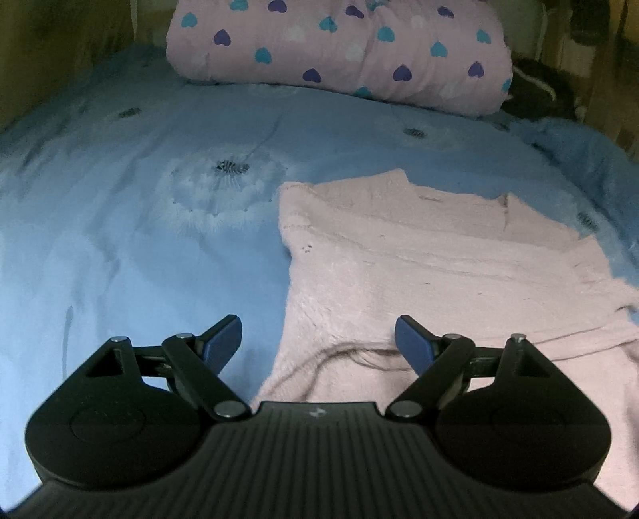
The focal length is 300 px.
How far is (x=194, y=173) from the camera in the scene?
339 mm

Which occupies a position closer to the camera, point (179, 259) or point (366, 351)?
point (366, 351)

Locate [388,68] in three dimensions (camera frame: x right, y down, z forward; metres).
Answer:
(0.149, -0.400, 0.552)

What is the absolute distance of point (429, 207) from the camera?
327mm

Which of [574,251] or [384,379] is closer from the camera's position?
[384,379]

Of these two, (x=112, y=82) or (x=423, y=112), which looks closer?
(x=423, y=112)

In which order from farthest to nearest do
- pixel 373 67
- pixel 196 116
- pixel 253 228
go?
pixel 373 67 → pixel 196 116 → pixel 253 228

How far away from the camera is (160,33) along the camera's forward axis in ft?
3.032

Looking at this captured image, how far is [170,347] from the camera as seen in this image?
3.51 inches

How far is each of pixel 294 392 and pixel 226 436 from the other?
11.8 centimetres

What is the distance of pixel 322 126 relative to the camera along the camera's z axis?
1.569 feet

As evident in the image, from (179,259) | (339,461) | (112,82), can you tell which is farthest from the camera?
(112,82)

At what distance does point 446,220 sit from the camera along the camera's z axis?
31.5 centimetres

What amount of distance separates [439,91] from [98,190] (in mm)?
689

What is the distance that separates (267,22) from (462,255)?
1.994 feet

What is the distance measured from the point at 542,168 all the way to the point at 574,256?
1.121 ft

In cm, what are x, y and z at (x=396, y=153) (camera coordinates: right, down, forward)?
(11.9, -15.4, 44.0)

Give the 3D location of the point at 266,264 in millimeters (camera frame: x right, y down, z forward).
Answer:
(-45, 10, 252)

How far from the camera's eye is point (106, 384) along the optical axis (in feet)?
0.191

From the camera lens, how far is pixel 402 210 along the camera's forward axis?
31.4cm

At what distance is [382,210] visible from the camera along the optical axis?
310mm

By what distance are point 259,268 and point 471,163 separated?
0.412m

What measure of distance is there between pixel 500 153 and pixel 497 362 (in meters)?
0.590
